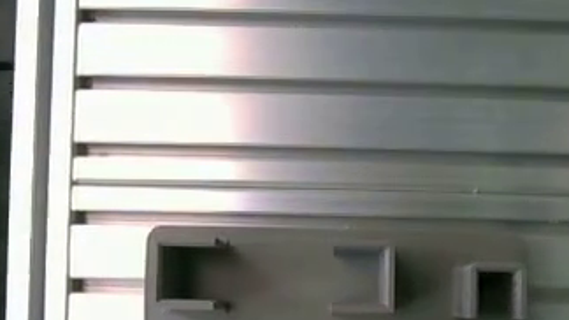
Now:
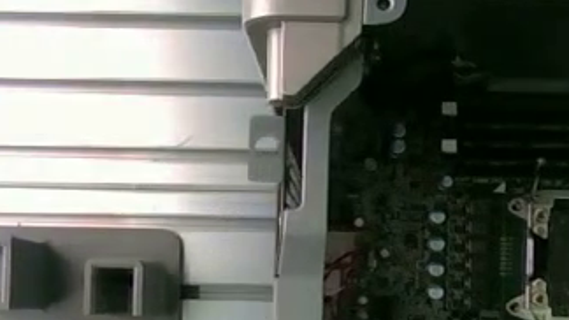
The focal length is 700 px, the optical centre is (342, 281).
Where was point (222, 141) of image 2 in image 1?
[561, 145]
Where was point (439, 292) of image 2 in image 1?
out of view
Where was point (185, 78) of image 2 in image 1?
[523, 82]
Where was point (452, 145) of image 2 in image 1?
out of view
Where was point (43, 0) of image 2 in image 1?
[379, 3]
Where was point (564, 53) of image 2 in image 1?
out of view
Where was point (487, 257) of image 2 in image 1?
out of view
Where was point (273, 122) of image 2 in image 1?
out of view
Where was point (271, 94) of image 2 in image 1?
out of view
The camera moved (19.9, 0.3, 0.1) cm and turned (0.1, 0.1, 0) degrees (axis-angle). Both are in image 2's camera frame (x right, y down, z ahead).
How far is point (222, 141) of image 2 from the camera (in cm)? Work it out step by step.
Match in image 1: (561, 145)
Lens distortion: small
Without the rotation = (561, 145) rotated by (-0.1, -0.1, 0) degrees = (560, 146)
Disparity in x = 560 - 222 = 338 px
Pixels from centre = 560 - 342 = 218 px
Depth = (focal length * move right - pixels from centre * move ahead) / disparity = (700 * 19.9 - 218 * 0.1) / 338 = (13930 - 21.8) / 338 = 13908.2 / 338 = 41.1 cm
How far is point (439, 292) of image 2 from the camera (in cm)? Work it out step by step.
Match in image 1: out of view, so can't triangulate
Depth by eye ≈ 37.8 cm
